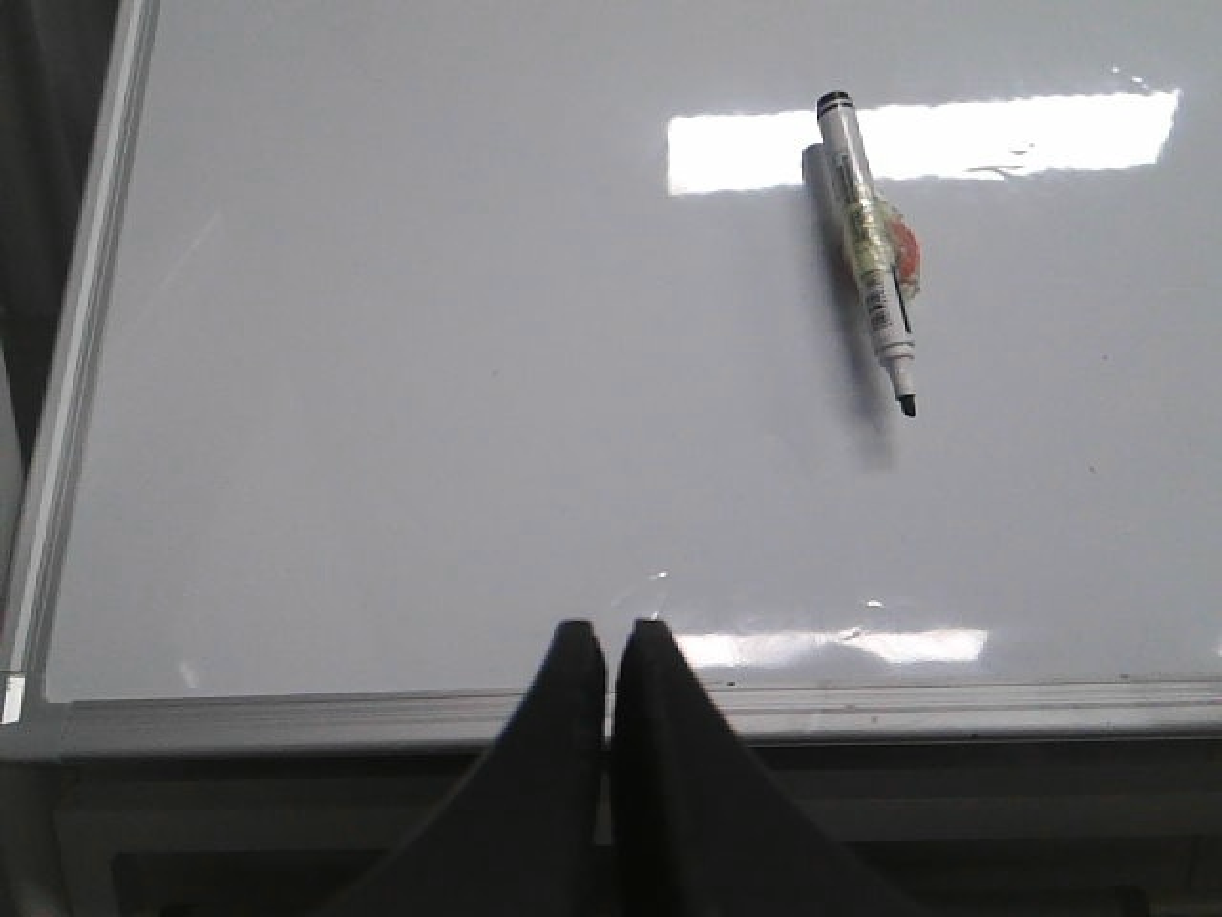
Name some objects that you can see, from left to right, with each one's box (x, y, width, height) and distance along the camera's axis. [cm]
whiteboard: [40, 0, 1182, 703], 37.1 cm
white marker: [817, 92, 99, 324], 35.5 cm

